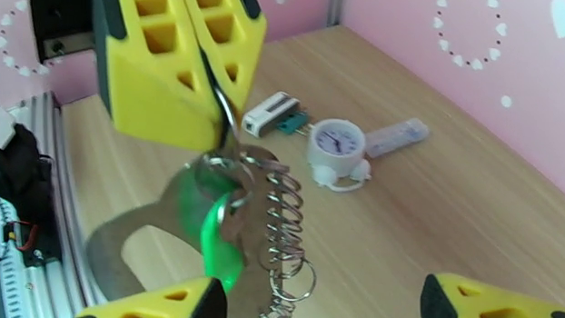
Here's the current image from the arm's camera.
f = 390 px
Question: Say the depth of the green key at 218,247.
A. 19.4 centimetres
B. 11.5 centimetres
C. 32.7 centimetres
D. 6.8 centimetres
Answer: B

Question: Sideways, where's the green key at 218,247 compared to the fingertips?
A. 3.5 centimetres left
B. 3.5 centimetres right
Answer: A

